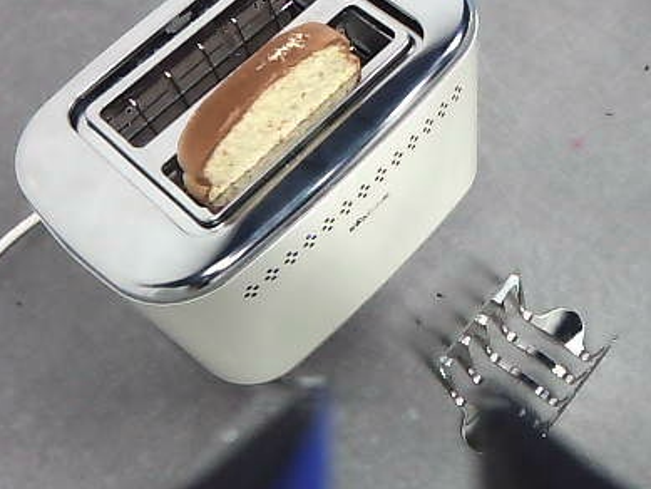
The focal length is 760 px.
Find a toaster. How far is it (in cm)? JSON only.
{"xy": [248, 280], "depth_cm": 38.3}
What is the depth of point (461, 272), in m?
0.544
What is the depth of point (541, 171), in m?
0.572
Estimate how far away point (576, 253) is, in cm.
54.2
